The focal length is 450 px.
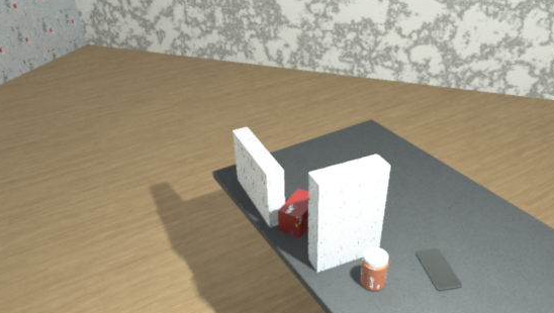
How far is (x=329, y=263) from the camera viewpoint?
122.2cm

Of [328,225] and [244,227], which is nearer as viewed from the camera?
[328,225]

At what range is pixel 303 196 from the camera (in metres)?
1.387

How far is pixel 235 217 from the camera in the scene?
7.814 feet

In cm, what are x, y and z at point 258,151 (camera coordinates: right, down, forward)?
(-5.6, -1.2, 139.0)

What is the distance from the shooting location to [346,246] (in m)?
1.217

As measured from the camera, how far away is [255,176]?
4.584 ft

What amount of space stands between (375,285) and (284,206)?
35.7cm

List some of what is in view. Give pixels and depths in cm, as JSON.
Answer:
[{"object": "box", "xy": [259, 175], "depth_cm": 135.4}, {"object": "phone", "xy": [438, 270], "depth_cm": 120.4}]

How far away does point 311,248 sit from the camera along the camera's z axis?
4.006ft

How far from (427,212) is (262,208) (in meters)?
0.520

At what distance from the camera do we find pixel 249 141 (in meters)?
1.444

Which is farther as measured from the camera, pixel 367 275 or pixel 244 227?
pixel 244 227

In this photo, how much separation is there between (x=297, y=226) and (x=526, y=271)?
2.066ft

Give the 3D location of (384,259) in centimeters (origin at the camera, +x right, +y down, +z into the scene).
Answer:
(27.0, 26.0, 111.7)

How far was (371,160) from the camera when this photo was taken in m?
1.150

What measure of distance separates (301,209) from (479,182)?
1643 millimetres
